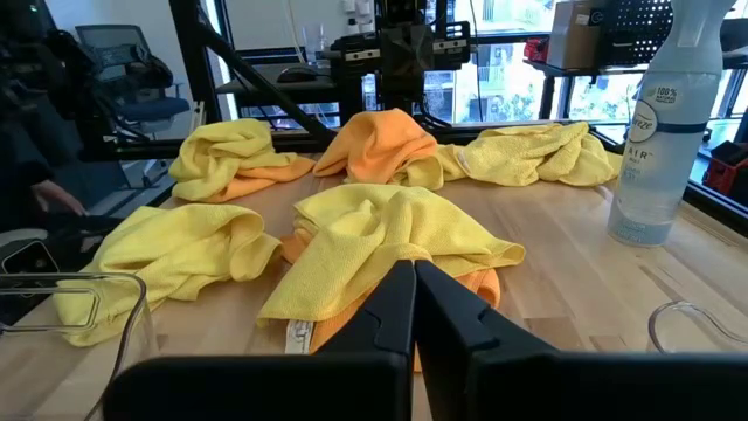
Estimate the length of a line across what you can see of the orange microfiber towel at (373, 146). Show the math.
True size ≈ 17.0 cm
Opposite edges: (330, 146), (436, 146)
Size in the image = 436 - 330 = 106 px
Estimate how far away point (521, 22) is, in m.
3.26
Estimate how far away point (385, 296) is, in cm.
8.0
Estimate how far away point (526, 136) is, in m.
0.63
